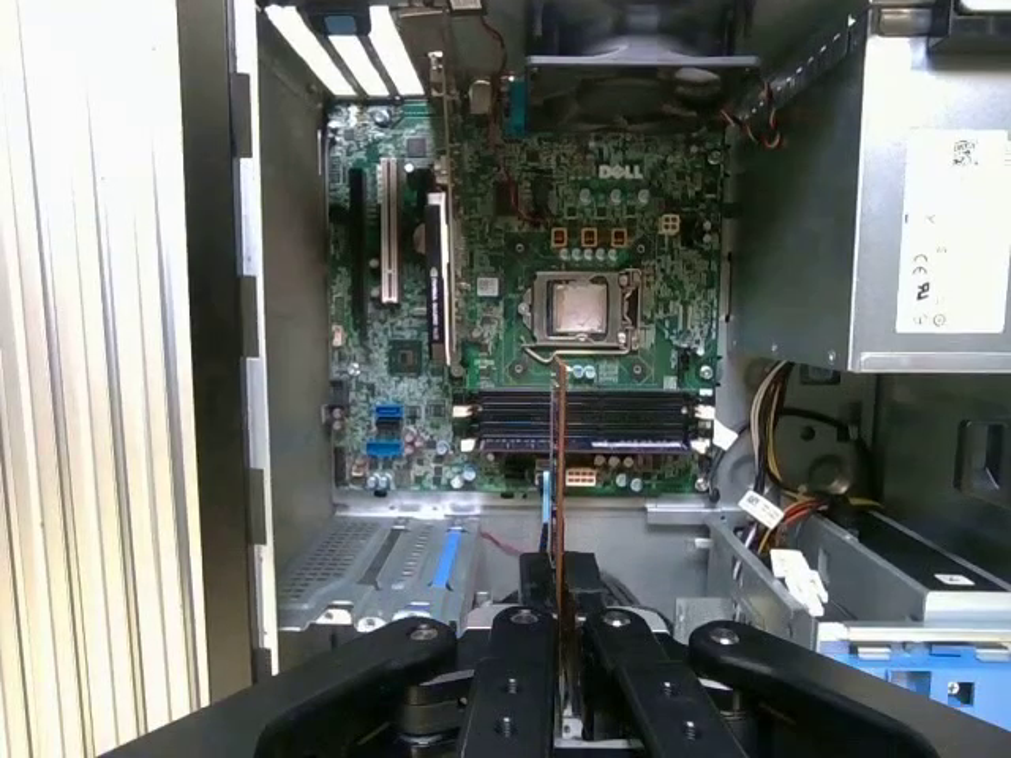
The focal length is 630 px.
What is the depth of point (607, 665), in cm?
10.3
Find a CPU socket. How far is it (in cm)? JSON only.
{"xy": [574, 308], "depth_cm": 38.6}
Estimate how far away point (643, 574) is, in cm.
42.8
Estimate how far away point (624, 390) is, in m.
0.40
